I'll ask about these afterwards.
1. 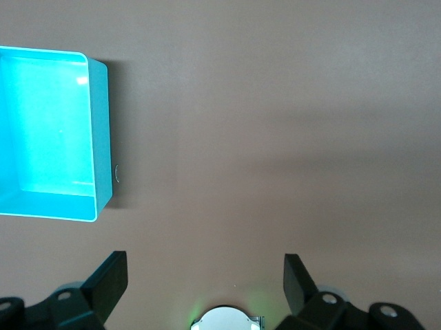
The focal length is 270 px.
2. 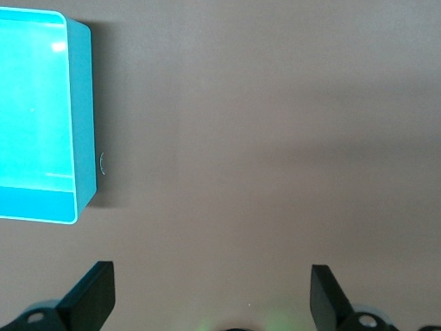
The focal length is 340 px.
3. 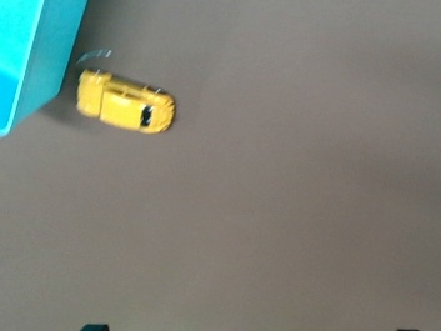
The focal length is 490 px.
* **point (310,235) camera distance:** 57.5 centimetres
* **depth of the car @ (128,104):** 53.4 centimetres
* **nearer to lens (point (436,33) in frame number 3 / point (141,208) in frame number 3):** point (436,33) in frame number 3
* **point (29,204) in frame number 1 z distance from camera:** 58.2 centimetres
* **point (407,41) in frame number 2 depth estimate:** 54.1 centimetres
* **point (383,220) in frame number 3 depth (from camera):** 54.6 centimetres
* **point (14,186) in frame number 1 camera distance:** 62.1 centimetres
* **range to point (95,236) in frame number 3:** 64.5 centimetres
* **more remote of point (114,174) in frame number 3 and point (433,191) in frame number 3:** point (114,174) in frame number 3
